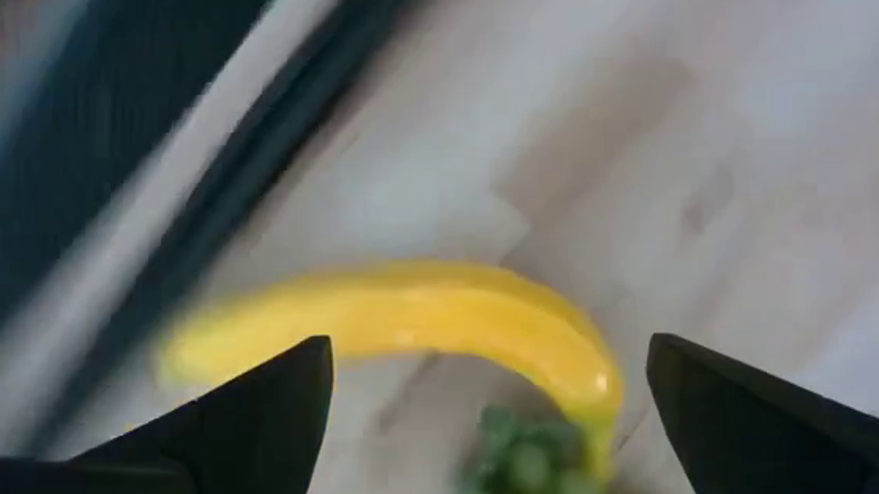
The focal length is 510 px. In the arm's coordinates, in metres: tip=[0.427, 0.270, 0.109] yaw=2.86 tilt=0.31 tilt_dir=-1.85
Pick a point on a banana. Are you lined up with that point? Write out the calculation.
Banana: at (406, 322)
Where the gripper would land: (472, 314)
Error right in the image ≈ -0.024 m
Error up in the image ≈ -0.004 m
Image right, in the arm's axes = (cos(yaw), sin(yaw)) = (cos(2.86), sin(2.86)) = (-0.961, 0.278)
Image up, in the arm's axes = (-sin(yaw), cos(yaw)) = (-0.278, -0.961)
Move = error right × image right + error up × image up = -0.024 × (-0.961, 0.278) + (-0.004) × (-0.278, -0.961) = (0.024, -0.003) m
New position = tip + move = (0.427, 0.270) + (0.024, -0.003) = (0.451, 0.267) m
Distance to move = √(0.024² + (-0.003)²) = 0.024 m
Lined up (within 0.02 m)? 0.024 ≥ 0.02, so no
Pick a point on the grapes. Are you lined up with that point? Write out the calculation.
Grapes: at (534, 479)
Where the gripper would land: (472, 314)
Error right in the image ≈ 0.024 m
Error up in the image ≈ -0.066 m
Image right, in the arm's axes = (cos(yaw), sin(yaw)) = (cos(2.86), sin(2.86)) = (-0.961, 0.278)
Image up, in the arm's axes = (-sin(yaw), cos(yaw)) = (-0.278, -0.961)
Move = error right × image right + error up × image up = 0.024 × (-0.961, 0.278) + (-0.066) × (-0.278, -0.961) = (-0.005, 0.070) m
New position = tip + move = (0.427, 0.270) + (-0.005, 0.070) = (0.422, 0.340) m
Distance to move = √((-0.005)² + 0.070²) = 0.070 m
Lined up (within 0.02 m)? 0.070 ≥ 0.02, so no
